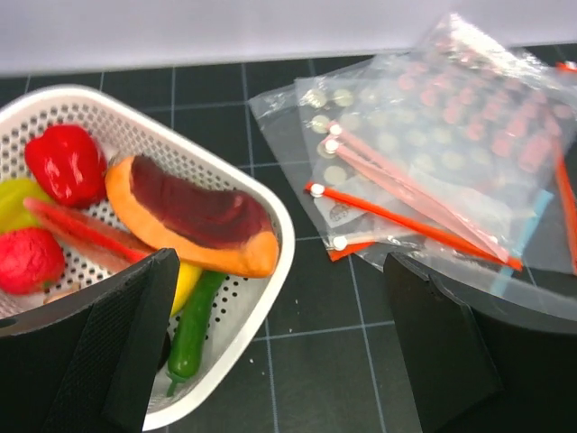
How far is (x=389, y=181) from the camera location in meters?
0.453

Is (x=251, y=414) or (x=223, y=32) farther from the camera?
(x=223, y=32)

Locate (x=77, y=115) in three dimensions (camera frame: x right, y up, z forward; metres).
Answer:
(-0.248, 0.120, 0.411)

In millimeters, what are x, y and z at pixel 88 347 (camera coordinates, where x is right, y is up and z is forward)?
(-47, -30, 82)

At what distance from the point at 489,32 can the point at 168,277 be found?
0.676 metres

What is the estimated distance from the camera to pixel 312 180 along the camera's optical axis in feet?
1.484

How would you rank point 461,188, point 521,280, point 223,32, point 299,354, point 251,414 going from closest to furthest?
point 251,414 → point 299,354 → point 521,280 → point 461,188 → point 223,32

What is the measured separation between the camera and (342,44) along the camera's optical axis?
564mm

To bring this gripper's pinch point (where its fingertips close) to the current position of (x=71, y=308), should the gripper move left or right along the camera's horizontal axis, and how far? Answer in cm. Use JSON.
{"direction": "left", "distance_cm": 5.0}

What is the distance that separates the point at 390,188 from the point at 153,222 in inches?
11.19

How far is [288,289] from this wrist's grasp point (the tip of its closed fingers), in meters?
0.255

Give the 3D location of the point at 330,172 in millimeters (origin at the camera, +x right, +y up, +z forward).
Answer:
(53, 59, 459)

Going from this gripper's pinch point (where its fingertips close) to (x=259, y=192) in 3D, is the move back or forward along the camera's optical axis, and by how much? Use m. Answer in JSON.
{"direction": "forward", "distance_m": 0.196}

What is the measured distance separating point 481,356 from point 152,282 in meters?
0.100

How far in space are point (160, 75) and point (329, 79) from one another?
25.3cm

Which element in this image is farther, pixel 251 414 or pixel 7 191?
pixel 7 191

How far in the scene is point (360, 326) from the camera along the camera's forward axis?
38.2 centimetres

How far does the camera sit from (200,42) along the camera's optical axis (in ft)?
1.739

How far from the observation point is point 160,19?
0.490 metres

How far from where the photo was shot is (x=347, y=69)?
53.1 centimetres

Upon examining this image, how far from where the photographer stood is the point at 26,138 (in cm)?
39.7

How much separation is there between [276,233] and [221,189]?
82 millimetres

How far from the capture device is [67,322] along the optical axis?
7.6cm

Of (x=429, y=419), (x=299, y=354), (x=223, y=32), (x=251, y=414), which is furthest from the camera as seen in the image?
(x=223, y=32)

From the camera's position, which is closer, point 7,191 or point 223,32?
point 7,191

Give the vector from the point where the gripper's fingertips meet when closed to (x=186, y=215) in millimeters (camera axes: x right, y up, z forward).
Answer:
(-100, 21, 206)

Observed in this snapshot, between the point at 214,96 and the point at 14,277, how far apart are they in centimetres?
33.2
